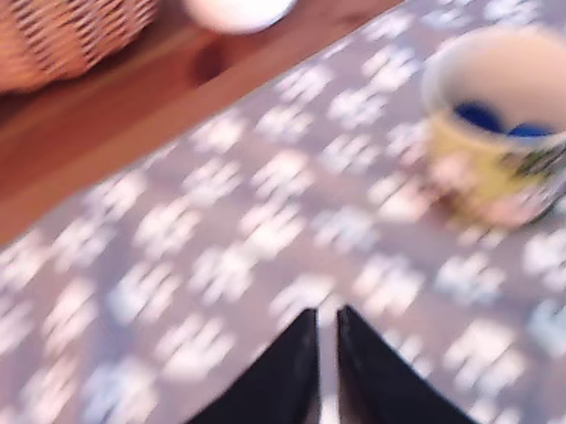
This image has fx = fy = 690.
Q1. Which is nearer to us in this shot, the spot at [176, 92] or the spot at [415, 289]?
A: the spot at [415, 289]
B: the spot at [176, 92]
A1. A

Q2. How far is the spot at [67, 28] from where the picture was taken?
A: 59.8 cm
B: 28.0 cm
C: 19.2 cm
D: 40.9 cm
A2. D

Q3. depth from camera for the spot at [194, 122]
A: 42.2 cm
B: 72.2 cm
A3. A

Q4. Camera distance of the spot at [459, 310]?
A: 10.1 cm
B: 33.1 cm
C: 60.0 cm
D: 18.3 cm
A4. B

Q5. What's the camera depth reading for the spot at [485, 116]?
A: 21.9 cm
B: 7.7 cm
C: 13.0 cm
D: 37.1 cm
A5. D

